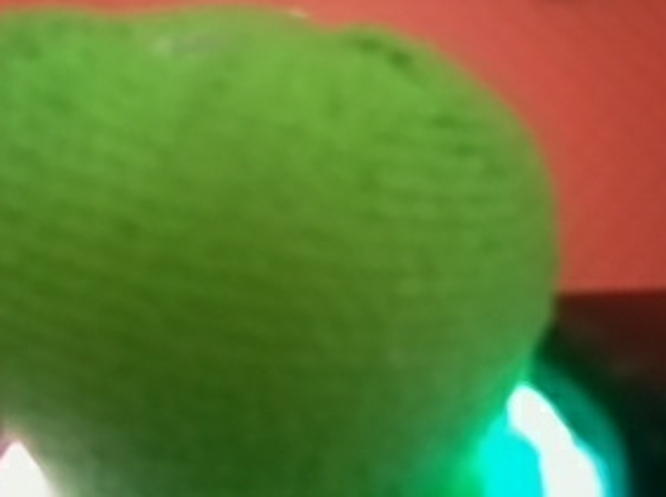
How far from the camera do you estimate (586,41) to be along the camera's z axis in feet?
0.712

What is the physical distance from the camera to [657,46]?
0.721 ft

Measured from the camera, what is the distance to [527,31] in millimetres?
215

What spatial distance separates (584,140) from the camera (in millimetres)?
217

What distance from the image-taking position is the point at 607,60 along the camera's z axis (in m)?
0.218

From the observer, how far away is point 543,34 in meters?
0.216
